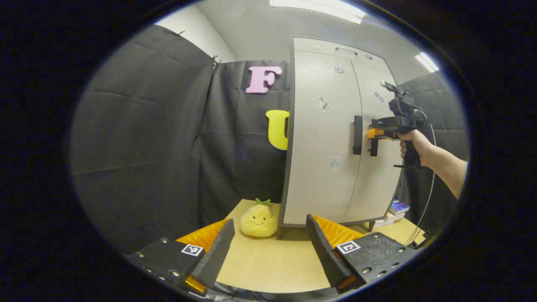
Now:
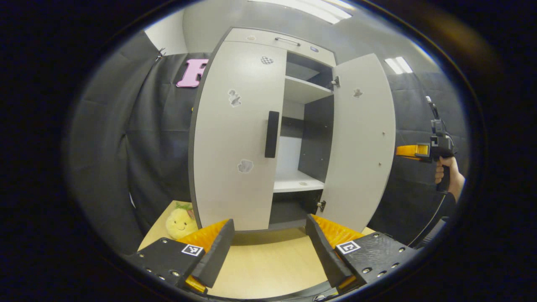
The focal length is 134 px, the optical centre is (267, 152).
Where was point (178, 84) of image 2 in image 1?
[247, 90]
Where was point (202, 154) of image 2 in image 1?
[300, 153]
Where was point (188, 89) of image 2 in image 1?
[258, 95]
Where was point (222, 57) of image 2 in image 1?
[301, 66]
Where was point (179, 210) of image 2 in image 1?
[260, 206]
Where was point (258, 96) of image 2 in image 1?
[342, 102]
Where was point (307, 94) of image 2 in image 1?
hidden
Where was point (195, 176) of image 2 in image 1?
[291, 172]
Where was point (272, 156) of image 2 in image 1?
[359, 153]
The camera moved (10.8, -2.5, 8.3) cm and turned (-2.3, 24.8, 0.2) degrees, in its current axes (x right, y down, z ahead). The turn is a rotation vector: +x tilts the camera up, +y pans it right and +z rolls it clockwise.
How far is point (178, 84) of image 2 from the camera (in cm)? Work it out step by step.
In image 1: (247, 90)
Lens distortion: too large to triangulate
Estimated depth ~ 71.0 cm
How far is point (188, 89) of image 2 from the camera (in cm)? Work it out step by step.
In image 1: (258, 95)
Lens distortion: too large to triangulate
Estimated depth ~ 74.4 cm
